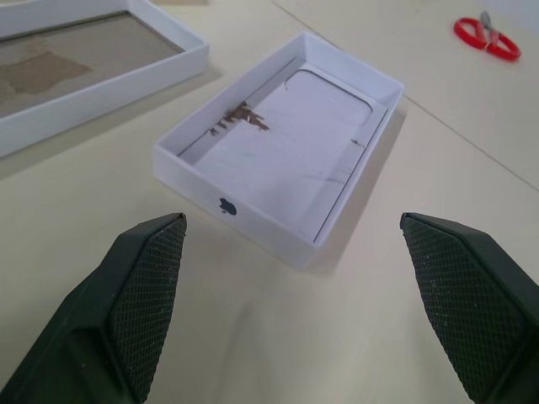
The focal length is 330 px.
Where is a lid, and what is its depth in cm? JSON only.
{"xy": [277, 167], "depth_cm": 22.1}
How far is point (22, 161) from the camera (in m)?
0.178
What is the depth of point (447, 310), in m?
0.078
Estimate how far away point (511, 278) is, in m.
0.063
